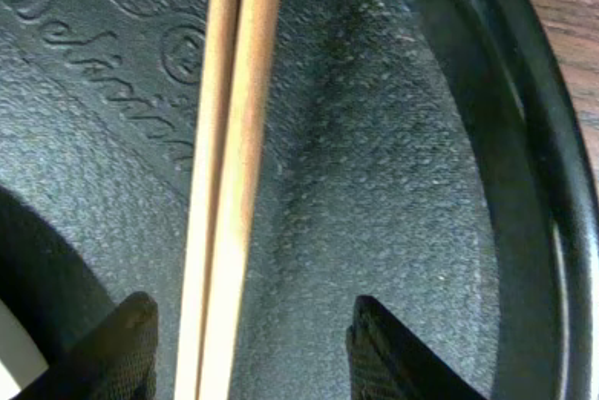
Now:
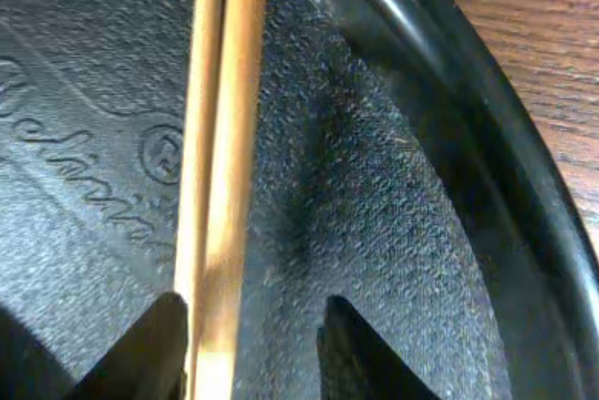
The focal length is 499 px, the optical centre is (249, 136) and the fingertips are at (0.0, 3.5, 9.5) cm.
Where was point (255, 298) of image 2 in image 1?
[267, 193]
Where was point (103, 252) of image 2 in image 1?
[124, 151]
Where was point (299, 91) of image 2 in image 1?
out of view
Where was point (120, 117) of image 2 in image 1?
[143, 18]
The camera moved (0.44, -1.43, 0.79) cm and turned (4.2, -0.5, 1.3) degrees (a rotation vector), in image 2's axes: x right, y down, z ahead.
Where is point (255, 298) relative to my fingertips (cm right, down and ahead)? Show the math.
In image 1: (267, 193)
Lens distortion: small
Corrected for the turn = (267, 193) rotated by (-4.2, 0.5, -1.3) degrees = (273, 230)
Shift in y = 230 − 298 = -68 px
Pixels from centre = 230 − 136 = 94 px
Depth = (focal length × move down − pixels from centre × move ahead) / shift = (499 × (-1.43) − 94 × 0.79) / (-68) = (-713.57 − 74.26) / (-68) = -787.83 / (-68) = 11.6 cm
Right of the camera = (x − centre x) × depth / focal length = (255 − 249) × 11.6 / 499 = 0.1 cm
Down from the camera = (y − centre y) × depth / focal length = (298 − 136) × 11.6 / 499 = 3.8 cm
Offset = (right, down, depth) − fingertips = (0.1, 3.8, 11.6) − (0.0, 3.5, 9.5) = (0.1, 0.3, 2.1) cm
Would the fingertips close on that exact spot? no
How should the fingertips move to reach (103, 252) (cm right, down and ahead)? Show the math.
In image 1: (124, 151)
Lens distortion: small
Corrected for the turn = (124, 151) rotated by (-4.2, 0.5, -1.3) degrees = (129, 190)
Shift in y = 190 − 252 = -62 px
Pixels from centre = 190 − 136 = 54 px
Depth = (focal length × move down − pixels from centre × move ahead) / shift = (499 × (-1.43) − 54 × 0.79) / (-62) = (-713.57 − 42.66) / (-62) = -756.23 / (-62) = 12.2 cm
Right of the camera = (x − centre x) × depth / focal length = (103 − 249) × 12.2 / 499 = -3.6 cm
Down from the camera = (y − centre y) × depth / focal length = (252 − 136) × 12.2 / 499 = 2.8 cm
Offset = (right, down, depth) − fingertips = (-3.6, 2.8, 12.2) − (0.0, 3.5, 9.5) = (-3.6, -0.7, 2.7) cm
Would the fingertips close on that exact spot? no
